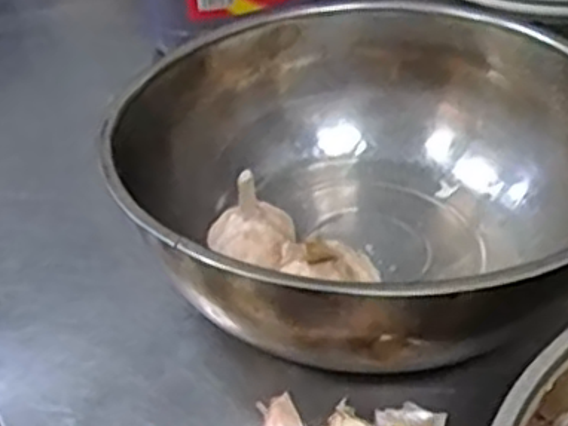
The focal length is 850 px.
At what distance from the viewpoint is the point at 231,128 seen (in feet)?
1.83

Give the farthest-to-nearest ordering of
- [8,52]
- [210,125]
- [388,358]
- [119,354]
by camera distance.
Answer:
[8,52]
[210,125]
[119,354]
[388,358]

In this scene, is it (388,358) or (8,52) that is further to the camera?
(8,52)

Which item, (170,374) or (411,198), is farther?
(411,198)

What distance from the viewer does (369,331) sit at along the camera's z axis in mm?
420

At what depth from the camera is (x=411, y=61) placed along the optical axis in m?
0.58

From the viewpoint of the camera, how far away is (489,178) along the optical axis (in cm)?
53.3

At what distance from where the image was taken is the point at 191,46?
0.56 m

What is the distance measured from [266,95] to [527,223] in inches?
7.36

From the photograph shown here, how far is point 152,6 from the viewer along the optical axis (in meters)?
0.78

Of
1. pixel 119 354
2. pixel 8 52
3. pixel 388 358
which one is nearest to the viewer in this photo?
pixel 388 358

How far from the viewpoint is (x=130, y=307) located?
1.683 feet

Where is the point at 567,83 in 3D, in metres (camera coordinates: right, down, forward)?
(0.166, -0.076, 0.512)

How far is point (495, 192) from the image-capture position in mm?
536

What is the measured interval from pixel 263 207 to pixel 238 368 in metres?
0.10

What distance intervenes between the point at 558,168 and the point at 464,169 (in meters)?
0.06

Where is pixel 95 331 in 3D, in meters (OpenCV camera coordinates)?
(-0.113, 0.072, 0.503)

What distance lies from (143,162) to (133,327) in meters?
0.10

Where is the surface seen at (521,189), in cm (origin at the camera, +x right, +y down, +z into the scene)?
(14.5, -1.4, 53.2)

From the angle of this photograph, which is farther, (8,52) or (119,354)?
(8,52)

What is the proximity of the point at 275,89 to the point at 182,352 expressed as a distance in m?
0.20

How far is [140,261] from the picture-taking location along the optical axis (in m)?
0.54

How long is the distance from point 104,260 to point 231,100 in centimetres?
13.5
